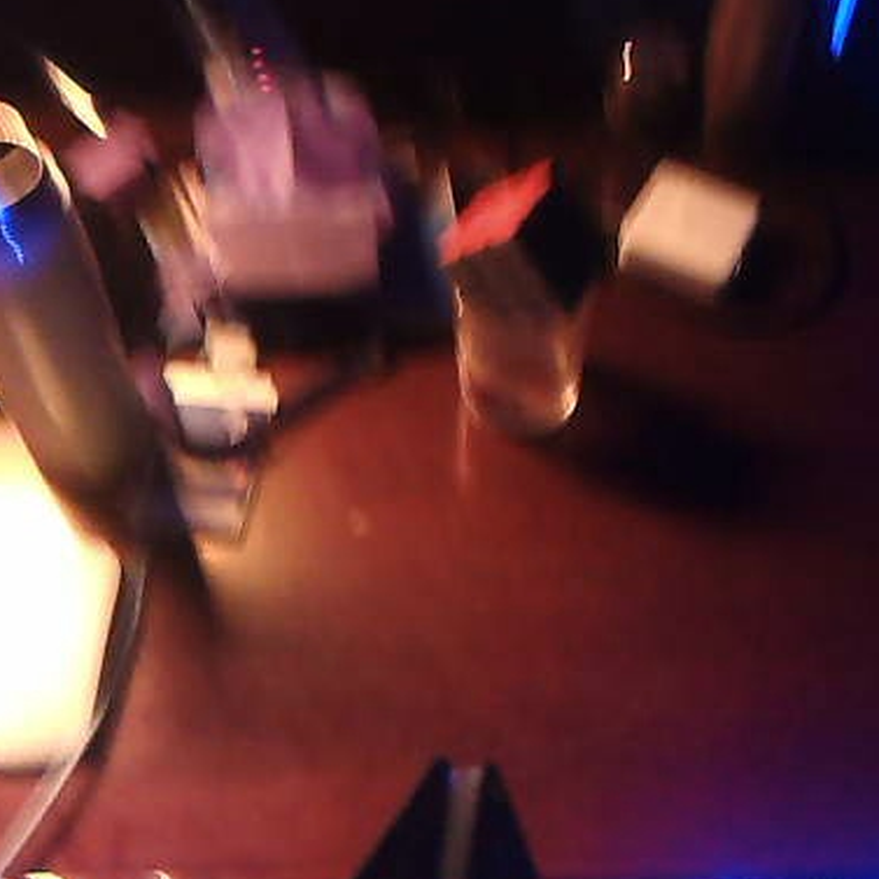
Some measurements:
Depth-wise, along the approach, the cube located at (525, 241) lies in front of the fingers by 43.0 cm.
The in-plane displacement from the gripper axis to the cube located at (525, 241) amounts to 1.5 cm to the left and 12.8 cm down.
